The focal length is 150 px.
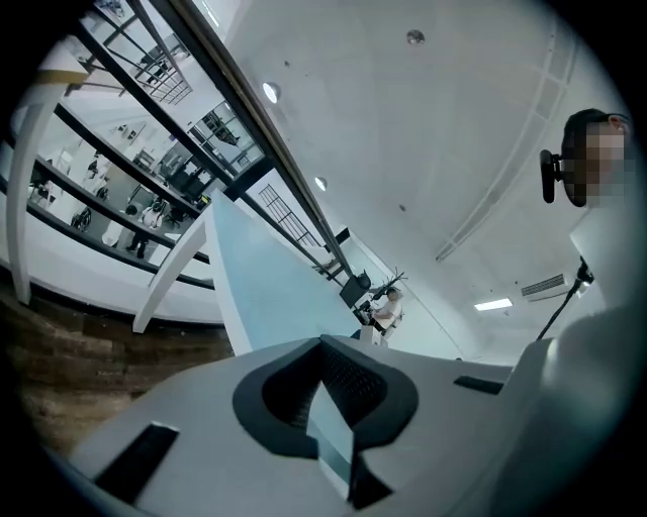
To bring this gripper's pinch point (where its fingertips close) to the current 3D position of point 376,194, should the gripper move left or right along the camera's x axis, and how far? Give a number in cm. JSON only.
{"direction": "right", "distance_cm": 153.7}

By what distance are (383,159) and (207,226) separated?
155.60 inches

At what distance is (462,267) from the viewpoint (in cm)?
324.9

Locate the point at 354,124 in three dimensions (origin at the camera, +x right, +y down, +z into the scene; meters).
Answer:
(0.733, -3.160, 2.851)

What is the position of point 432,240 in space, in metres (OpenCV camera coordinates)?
(2.952, -0.501, 3.607)

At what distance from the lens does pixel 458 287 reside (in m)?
3.75

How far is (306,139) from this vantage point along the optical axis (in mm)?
4425

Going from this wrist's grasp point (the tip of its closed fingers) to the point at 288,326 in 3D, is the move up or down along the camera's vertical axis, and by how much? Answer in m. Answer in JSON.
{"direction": "down", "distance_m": 0.069}

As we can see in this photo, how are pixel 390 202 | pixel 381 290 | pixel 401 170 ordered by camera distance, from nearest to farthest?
pixel 381 290 < pixel 401 170 < pixel 390 202

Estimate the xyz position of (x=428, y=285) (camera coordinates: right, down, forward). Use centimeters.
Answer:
(329.9, 81.9, 421.3)

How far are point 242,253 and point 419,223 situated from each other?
436.0 centimetres

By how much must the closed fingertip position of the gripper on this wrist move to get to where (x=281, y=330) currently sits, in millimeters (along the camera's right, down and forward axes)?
(-76, 64, 123)

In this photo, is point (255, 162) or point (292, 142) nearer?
point (255, 162)

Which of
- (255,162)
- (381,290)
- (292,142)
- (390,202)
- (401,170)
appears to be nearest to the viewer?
(255,162)

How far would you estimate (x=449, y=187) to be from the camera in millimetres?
2283

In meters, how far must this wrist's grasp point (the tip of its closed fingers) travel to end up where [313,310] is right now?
0.35

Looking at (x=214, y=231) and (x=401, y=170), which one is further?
(x=401, y=170)

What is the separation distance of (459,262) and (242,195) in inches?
187.97

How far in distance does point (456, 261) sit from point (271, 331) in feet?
15.68

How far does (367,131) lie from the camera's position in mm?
2788

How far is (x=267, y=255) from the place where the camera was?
1.440 ft

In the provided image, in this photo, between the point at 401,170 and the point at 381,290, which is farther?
the point at 401,170

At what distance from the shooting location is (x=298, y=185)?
2.045ft

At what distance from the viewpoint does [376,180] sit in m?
3.71

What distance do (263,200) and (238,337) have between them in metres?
8.11

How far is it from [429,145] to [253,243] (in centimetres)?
334.1

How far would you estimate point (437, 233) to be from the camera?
10.864 feet
